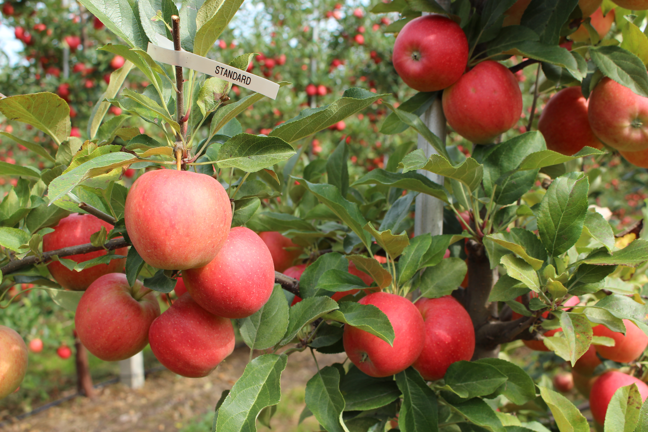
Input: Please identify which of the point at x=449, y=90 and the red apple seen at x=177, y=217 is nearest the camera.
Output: the red apple seen at x=177, y=217
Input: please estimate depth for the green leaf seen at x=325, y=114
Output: about 41.0 centimeters
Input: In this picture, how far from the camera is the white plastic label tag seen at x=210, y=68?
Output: about 37.9 centimeters
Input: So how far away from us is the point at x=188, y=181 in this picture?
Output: about 36.6 centimeters
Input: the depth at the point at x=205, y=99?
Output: about 41.3 centimeters
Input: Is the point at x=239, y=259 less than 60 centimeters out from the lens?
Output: yes
